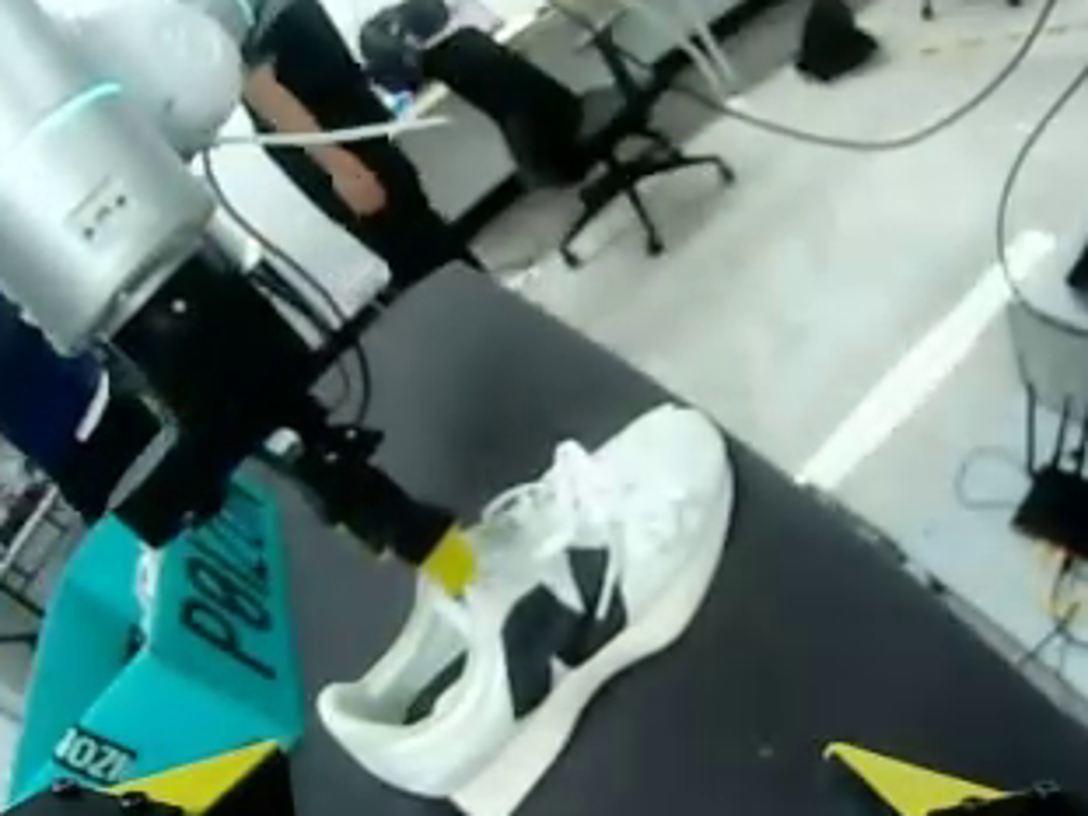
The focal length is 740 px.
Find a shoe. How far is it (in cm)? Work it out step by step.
Location: (599, 558)
Endpoints: (385, 782), (717, 431)
Size in the image = sqrt((717 - 385)^2 + (782 - 431)^2) = 483 px
Real size ≈ 27.5 cm
Depth = focal length * real size / size in the image = 740 * 27.5 / 483 = 42.1 cm
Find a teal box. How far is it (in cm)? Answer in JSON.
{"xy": [173, 681], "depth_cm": 48.5}
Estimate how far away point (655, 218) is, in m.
2.471
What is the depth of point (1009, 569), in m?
0.944
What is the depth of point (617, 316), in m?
2.222
